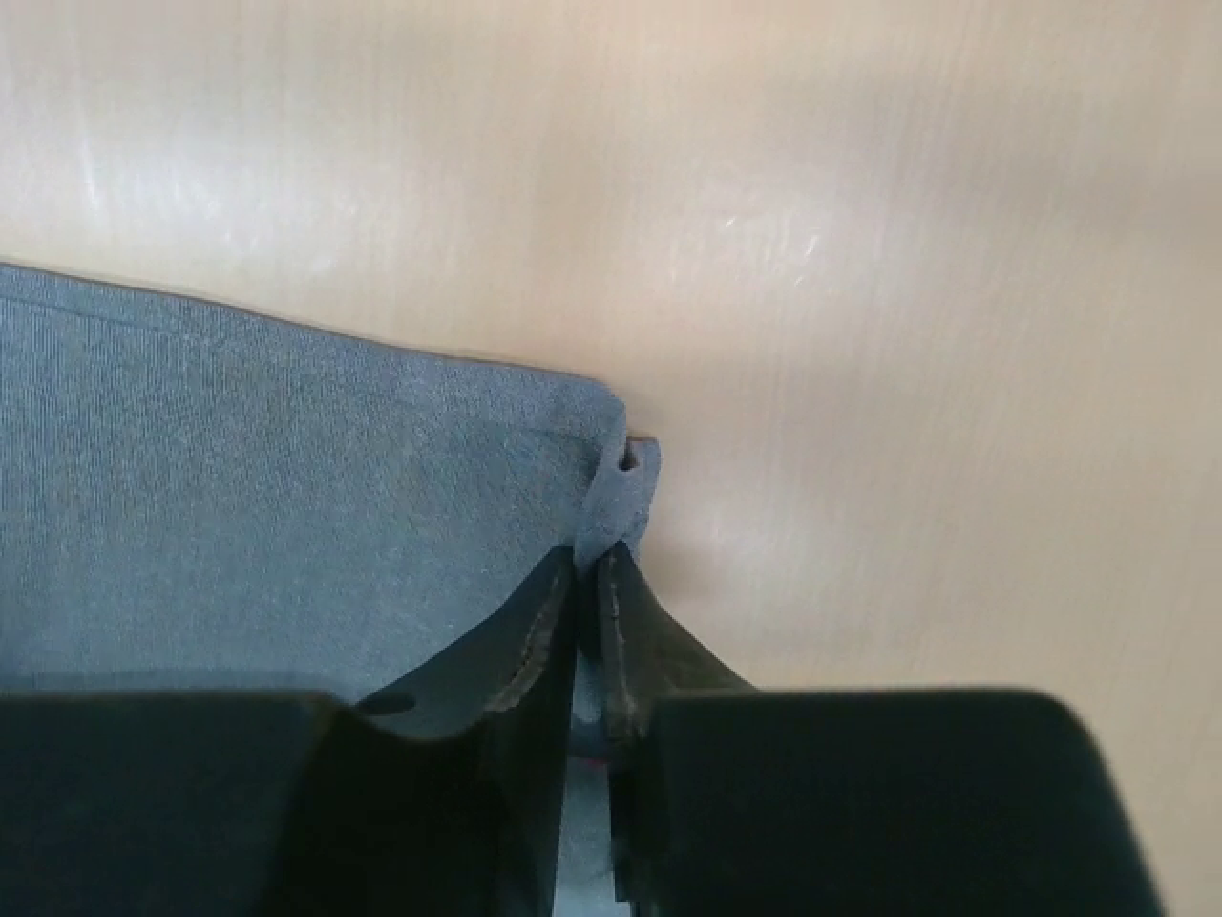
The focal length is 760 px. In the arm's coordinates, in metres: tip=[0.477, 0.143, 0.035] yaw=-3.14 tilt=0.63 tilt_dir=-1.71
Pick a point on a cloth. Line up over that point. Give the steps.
Cloth: at (249, 501)
Spot straight below the gripper: (588, 561)
Gap right in the picture ≈ -0.065 m
Gap up in the picture ≈ 0.014 m
Picture right, in the arm's axes = (cos(yaw), sin(yaw)) = (cos(-3.14), sin(-3.14)) = (-1.000, -0.002)
Picture up, in the arm's axes = (-sin(yaw), cos(yaw)) = (0.002, -1.000)
Move = gap right · picture right + gap up · picture up = -0.065 · (-1.000, -0.002) + 0.014 · (0.002, -1.000) = (0.065, -0.014) m
Goal = tip + move = (0.477, 0.143) + (0.065, -0.014) = (0.542, 0.129) m
Length of the move = √(0.065² + (-0.014)²) = 0.066 m
Lined up already (within 0.02 m)? 0.066 ≥ 0.02, so no
